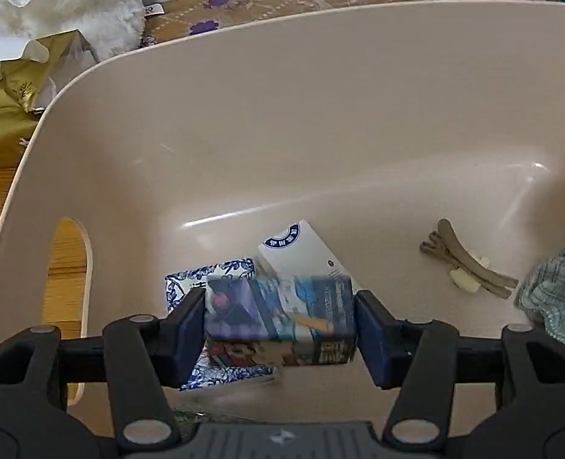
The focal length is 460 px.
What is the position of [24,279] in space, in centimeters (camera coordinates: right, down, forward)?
(-9.1, 1.9, 14.3)

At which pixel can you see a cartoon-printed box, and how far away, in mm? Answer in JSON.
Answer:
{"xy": [278, 324], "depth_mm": 138}

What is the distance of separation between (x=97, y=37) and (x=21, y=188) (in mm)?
250

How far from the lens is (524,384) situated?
0.07 meters

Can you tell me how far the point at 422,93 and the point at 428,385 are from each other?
18.9 centimetres

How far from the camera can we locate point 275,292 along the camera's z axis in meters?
0.14

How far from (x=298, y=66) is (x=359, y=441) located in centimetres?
18.2

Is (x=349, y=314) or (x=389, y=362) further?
(x=349, y=314)

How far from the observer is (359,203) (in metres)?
0.27

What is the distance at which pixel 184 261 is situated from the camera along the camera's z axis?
10.13 inches

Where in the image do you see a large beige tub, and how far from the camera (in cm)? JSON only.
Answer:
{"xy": [343, 83], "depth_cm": 21.9}

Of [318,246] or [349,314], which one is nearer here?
[349,314]

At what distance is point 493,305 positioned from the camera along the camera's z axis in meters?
0.22

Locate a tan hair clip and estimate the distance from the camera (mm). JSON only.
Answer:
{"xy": [460, 259], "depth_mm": 234}

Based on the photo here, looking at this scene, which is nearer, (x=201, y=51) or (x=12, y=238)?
(x=12, y=238)

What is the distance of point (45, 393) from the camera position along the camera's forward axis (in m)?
0.07

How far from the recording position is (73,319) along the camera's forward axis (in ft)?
0.81

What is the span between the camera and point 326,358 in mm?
142

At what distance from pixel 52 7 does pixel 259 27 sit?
22.9 cm

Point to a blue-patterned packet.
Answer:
(190, 279)

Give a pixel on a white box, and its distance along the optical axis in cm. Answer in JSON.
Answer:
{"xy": [301, 246], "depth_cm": 24.1}

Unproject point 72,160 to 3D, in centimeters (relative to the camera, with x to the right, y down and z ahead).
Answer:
(-9.3, -2.9, 18.7)
